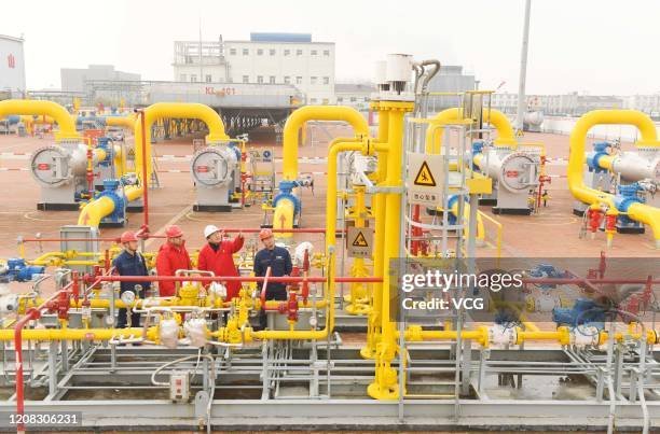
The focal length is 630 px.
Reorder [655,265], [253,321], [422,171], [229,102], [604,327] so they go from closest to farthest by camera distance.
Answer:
[422,171] < [604,327] < [253,321] < [655,265] < [229,102]

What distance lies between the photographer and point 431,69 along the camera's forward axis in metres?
6.47

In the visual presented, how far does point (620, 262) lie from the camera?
13.7 m

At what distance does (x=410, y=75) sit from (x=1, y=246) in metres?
12.0

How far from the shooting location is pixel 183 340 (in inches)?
245

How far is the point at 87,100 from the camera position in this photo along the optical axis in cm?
6588

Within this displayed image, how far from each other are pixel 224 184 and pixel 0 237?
6.02 meters

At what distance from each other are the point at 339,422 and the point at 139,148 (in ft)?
46.1

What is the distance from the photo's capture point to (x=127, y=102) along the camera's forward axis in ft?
219

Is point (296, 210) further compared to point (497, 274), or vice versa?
point (296, 210)

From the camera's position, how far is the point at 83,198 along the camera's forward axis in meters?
19.6

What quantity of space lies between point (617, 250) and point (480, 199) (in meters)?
6.53

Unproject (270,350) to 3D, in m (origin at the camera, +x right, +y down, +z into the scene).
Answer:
(-0.69, 1.55, 7.35)

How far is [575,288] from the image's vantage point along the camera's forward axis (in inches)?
411

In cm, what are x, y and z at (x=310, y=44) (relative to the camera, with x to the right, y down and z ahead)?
(-215, -1857, 6825)

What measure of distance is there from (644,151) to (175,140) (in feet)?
118

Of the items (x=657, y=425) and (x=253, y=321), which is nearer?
(x=657, y=425)

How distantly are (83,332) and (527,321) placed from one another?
6.02 m

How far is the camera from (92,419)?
6.33m

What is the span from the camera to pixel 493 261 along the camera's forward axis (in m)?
13.3

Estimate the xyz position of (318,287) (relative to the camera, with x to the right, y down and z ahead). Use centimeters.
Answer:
(-20, 126, 1136)

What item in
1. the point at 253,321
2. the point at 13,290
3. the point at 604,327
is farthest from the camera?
the point at 13,290
